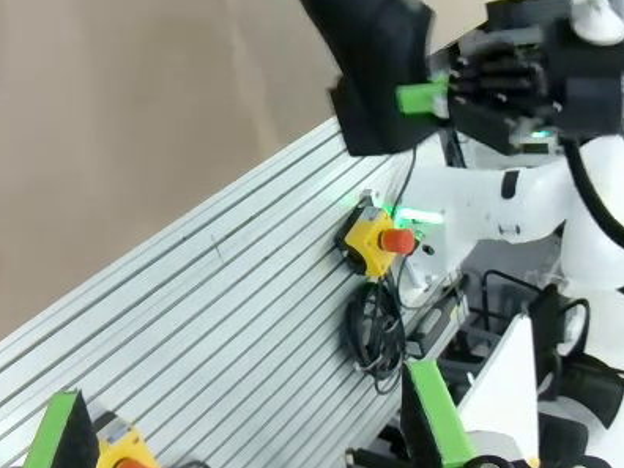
For the log: distance between the surface at [251, 243] and the surface at [196, 54]? [m] A rough figure will do. Somewhere around 0.31 m.
nearer the camera? the surface at [76, 221] or the surface at [251, 243] I'd say the surface at [76, 221].
Distance from camera to the surface at [434, 145] minus distance to the surface at [81, 367]: what is it? [m] A rough figure will do. I'd say 0.48 m.
Looking at this photo, what's the depth of the surface at [196, 54]? [m] A rough figure will do. Close to 0.47 m.
Determine whether the surface at [46, 358] is located at a distance greater than 0.4 m from the camera. Yes.
